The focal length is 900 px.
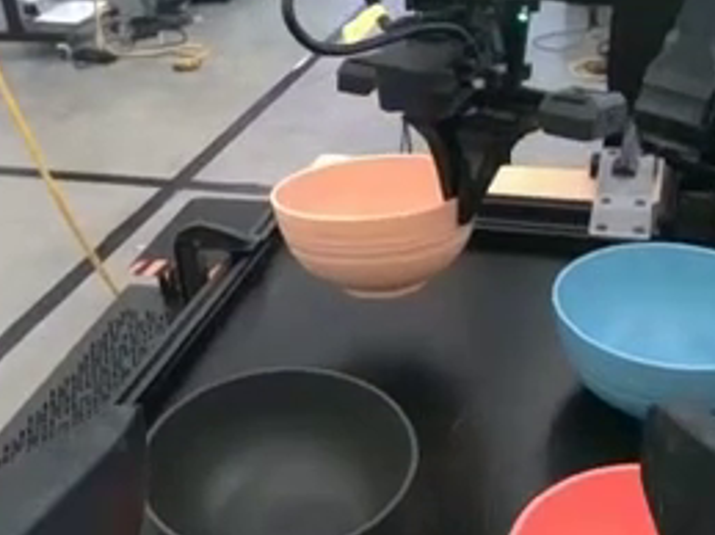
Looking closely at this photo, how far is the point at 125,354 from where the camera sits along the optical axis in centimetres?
118.7

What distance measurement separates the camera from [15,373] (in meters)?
2.169

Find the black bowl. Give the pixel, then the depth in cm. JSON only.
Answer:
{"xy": [277, 475], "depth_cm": 52.9}

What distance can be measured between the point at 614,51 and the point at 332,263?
2.541 ft

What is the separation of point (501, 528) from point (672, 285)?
0.771 ft

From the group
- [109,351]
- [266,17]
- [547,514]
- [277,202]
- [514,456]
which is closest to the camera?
[547,514]

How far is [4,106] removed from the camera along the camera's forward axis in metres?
3.930

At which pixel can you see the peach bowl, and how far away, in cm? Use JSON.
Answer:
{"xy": [371, 227], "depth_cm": 57.6}

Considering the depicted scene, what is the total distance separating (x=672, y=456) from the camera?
3.98 inches

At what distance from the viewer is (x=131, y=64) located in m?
4.394

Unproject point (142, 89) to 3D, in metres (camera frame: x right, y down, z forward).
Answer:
(-0.987, -0.810, 4.060)

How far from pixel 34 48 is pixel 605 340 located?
4.715 m

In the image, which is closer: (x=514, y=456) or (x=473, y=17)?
(x=473, y=17)

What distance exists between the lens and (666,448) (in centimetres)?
10.3

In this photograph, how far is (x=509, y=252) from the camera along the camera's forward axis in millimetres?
800

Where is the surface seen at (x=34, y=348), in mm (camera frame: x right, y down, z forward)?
(-832, 210, 2253)

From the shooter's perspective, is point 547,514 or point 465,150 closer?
point 547,514

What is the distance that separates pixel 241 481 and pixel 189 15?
4953 mm

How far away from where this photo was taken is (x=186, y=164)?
3293mm
